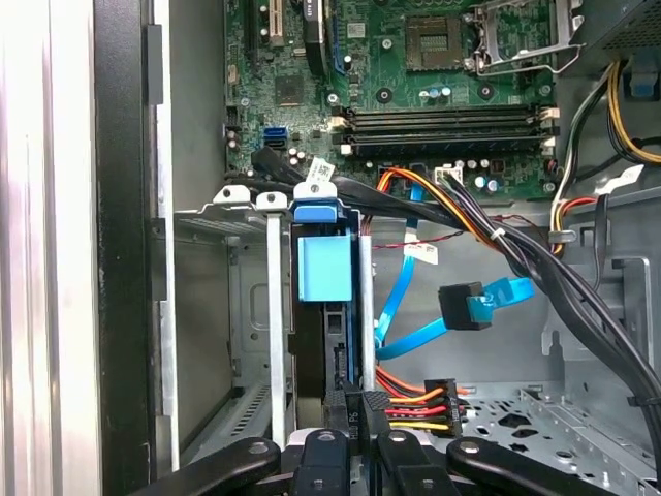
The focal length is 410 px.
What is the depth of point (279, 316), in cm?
16.8
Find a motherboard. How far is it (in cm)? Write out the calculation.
Position in the image: (368, 87)
Edges: (226, 100), (554, 100)
Size in pixels = 554 - 226 = 328 px
Physical size ≈ 24.3 cm
Distance = focal length × physical size / size in pixels = 410 × 24.3 / 328 = 30.4 cm
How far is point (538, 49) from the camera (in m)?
0.296
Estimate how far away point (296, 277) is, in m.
0.167
